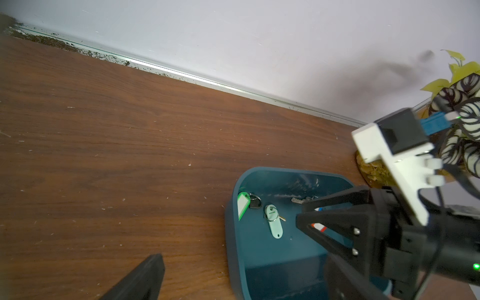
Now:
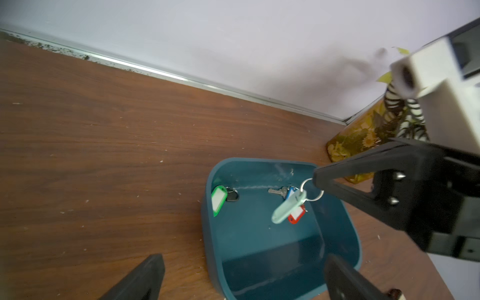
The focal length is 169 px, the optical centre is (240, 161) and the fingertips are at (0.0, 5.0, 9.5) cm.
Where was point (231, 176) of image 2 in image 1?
[256, 183]
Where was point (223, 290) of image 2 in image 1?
[244, 297]
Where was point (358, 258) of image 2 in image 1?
[387, 285]
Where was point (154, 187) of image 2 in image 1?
[182, 190]
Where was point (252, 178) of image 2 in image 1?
[276, 186]
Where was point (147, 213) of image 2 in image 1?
[175, 215]
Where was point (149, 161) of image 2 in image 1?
[178, 164]
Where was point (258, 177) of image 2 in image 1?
[283, 186]
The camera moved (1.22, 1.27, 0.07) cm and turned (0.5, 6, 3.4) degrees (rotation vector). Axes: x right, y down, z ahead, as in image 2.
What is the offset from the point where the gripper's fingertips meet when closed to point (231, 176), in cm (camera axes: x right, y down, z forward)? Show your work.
In image 1: (256, 183)
Lens distortion: small
Without the rotation = (256, 183) rotated by (-0.5, -6, -3.4) degrees = (240, 184)
Shift in x = 240 - 231 = 9 px, too small to triangulate
Depth ≈ 25.5 cm
Right of the camera ≈ -1.3 cm
Down from the camera ≈ 2.0 cm
Offset = (right, down, depth) - fingertips = (-1.3, 2.0, 25.5) - (0.0, 5.0, 9.5) = (-1.3, -3.0, 16.0) cm
If I closed now, would that point be between the fingertips? no
